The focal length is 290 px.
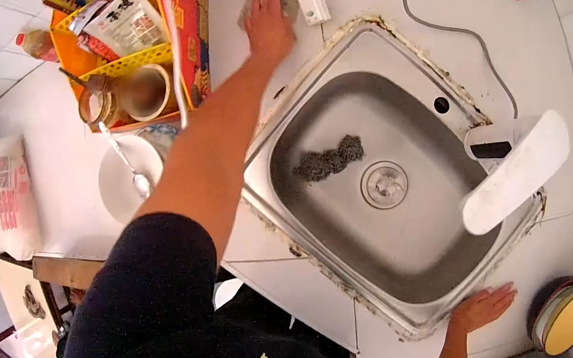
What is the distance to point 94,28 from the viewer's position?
0.35 metres

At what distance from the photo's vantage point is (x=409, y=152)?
635 mm

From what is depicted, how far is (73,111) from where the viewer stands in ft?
1.94

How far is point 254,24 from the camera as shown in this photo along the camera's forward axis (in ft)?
1.56

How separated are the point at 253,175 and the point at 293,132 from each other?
0.15 m

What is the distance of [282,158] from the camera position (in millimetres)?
647

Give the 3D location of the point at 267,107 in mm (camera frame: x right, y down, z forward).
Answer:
(-35, -131, 522)

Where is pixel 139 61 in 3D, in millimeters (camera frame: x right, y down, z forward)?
(-255, -203, 428)

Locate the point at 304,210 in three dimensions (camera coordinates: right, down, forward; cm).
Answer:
(4.0, 7.0, 64.8)

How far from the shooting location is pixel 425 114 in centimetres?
57.5

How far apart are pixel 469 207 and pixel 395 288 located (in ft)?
1.39

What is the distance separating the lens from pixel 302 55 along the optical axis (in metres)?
0.51

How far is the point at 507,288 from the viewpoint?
0.46m

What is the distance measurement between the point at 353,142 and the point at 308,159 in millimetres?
108

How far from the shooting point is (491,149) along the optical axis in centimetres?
42.4
